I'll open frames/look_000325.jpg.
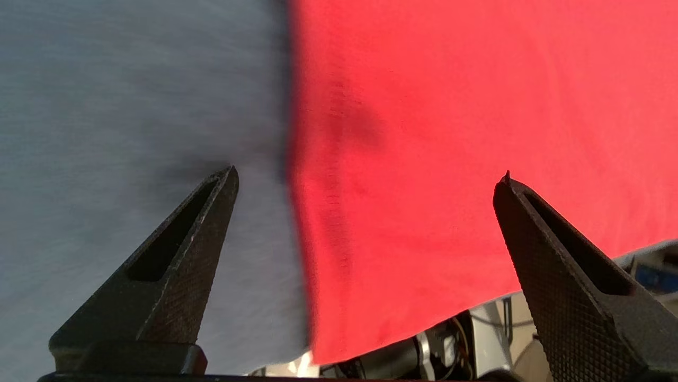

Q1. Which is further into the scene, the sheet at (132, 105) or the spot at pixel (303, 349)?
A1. spot at pixel (303, 349)

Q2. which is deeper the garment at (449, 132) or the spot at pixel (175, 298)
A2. garment at (449, 132)

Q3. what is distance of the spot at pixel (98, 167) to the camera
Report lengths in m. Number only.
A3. 0.106

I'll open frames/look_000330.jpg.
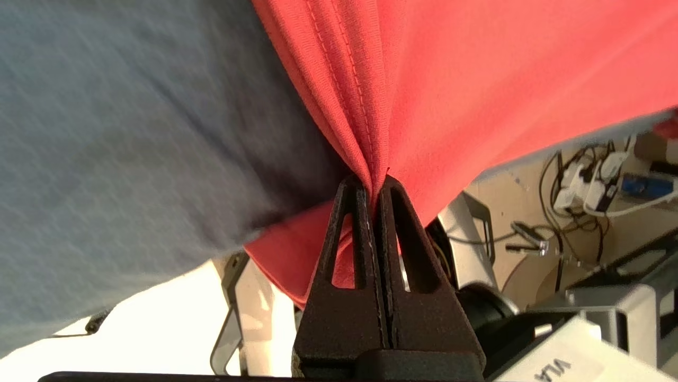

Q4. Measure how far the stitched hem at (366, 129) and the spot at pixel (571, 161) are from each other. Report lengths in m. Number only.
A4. 1.215

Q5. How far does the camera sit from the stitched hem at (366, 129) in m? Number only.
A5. 0.121

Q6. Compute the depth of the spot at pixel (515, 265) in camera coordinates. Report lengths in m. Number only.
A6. 1.096

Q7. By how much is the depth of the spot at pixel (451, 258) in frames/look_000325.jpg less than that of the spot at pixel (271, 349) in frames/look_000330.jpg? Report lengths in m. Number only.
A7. 0.370

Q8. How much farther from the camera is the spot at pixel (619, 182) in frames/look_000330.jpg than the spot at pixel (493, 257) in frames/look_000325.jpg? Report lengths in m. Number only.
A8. 0.983

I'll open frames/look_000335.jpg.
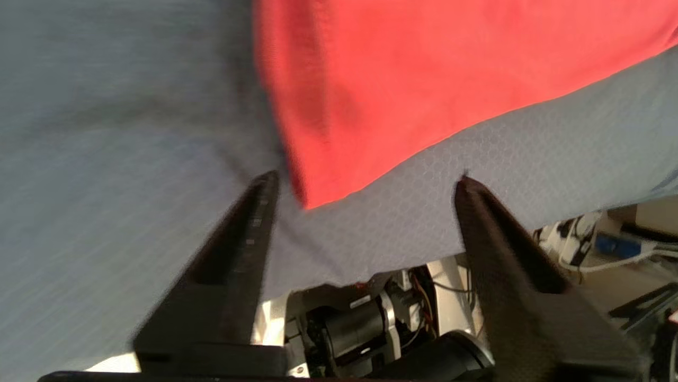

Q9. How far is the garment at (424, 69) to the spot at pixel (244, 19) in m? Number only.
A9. 0.083

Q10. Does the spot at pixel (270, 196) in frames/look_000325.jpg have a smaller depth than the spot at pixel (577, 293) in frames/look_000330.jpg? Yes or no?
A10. Yes

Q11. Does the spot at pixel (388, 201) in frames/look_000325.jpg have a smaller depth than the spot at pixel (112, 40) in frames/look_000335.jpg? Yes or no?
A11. No

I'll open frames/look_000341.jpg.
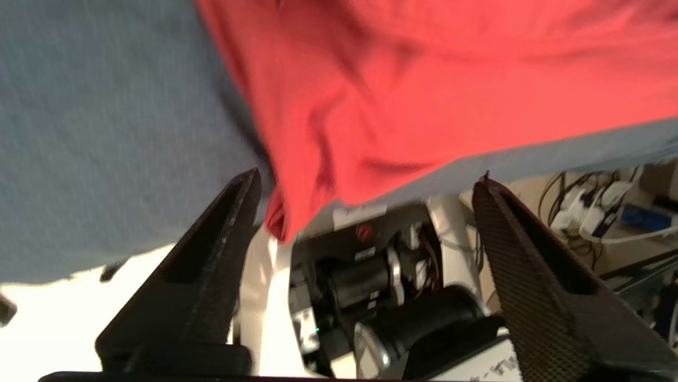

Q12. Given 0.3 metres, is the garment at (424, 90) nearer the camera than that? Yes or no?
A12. Yes

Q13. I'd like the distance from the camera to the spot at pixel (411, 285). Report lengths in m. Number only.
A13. 0.748

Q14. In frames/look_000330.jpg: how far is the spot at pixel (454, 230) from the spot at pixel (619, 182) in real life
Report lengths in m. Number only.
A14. 0.939

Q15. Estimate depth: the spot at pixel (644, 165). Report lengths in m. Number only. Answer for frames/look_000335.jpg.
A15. 0.314

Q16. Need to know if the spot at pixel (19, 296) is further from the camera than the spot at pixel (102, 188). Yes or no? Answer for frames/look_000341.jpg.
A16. Yes

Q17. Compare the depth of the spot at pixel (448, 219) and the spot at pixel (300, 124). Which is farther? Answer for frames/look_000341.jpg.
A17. spot at pixel (448, 219)

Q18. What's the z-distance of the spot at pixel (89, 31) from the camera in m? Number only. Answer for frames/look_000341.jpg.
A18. 0.132

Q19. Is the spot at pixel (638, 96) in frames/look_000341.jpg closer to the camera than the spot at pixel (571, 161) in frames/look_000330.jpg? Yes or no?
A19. Yes

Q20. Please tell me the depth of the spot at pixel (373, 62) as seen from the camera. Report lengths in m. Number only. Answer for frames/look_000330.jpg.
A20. 0.115

